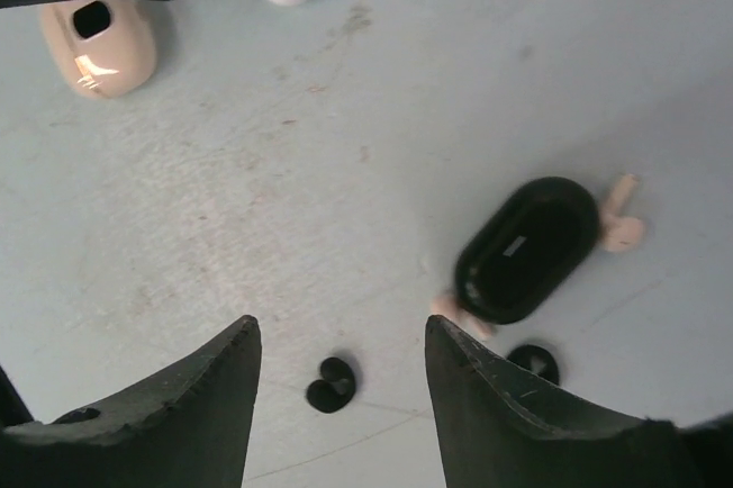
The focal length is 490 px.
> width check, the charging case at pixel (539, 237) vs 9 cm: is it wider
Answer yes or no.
no
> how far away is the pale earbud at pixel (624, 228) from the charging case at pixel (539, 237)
about 3.8 cm
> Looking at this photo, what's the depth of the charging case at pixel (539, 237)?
about 18.8 cm
